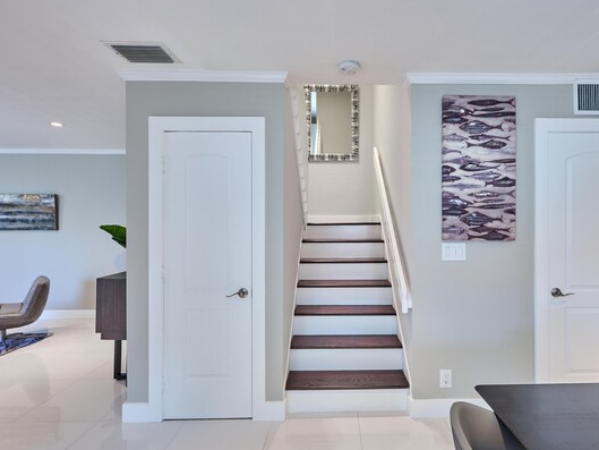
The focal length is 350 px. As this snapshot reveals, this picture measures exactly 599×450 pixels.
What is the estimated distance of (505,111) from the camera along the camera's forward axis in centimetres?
247

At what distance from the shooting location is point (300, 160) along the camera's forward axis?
11.5 feet

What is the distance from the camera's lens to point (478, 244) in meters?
2.50

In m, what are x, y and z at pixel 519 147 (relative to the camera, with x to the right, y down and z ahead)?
(1.61, -0.57, 2.48)

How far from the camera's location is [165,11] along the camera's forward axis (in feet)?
5.99

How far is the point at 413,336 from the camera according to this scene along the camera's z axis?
2.53m

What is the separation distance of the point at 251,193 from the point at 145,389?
5.27 ft

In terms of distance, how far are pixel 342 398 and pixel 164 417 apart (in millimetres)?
1285

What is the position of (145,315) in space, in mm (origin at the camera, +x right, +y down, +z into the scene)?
(-1099, 648, 2592)

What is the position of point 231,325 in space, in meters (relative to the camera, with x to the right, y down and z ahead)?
(-0.48, 0.72, 2.56)

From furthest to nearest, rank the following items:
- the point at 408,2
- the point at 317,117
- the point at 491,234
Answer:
the point at 317,117 → the point at 491,234 → the point at 408,2

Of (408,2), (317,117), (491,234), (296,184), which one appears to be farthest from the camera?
(317,117)

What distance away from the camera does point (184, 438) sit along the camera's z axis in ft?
7.76

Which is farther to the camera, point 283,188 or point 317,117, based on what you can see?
point 317,117

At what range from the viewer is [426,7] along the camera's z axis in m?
1.70

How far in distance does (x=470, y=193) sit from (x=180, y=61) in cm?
222

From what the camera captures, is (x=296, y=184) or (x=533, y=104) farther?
(x=296, y=184)

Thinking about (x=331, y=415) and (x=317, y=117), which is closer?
(x=331, y=415)

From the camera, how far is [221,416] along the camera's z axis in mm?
2560

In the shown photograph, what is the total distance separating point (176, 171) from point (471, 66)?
2.19m

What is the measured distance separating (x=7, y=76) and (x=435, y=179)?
3.24m

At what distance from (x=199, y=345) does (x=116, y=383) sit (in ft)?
4.26

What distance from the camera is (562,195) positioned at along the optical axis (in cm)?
246
